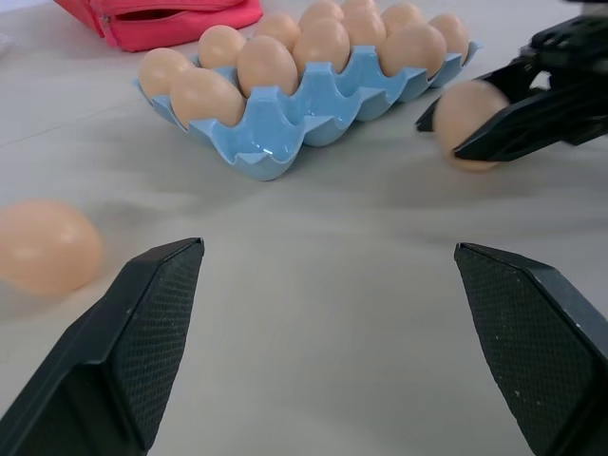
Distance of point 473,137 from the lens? 199 millimetres
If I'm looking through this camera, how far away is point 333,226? 194 millimetres
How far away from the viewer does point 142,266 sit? 75 millimetres
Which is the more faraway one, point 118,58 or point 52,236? Point 118,58
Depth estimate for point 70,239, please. 154 millimetres
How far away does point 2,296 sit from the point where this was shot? 169 millimetres
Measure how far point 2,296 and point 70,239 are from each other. 52 millimetres
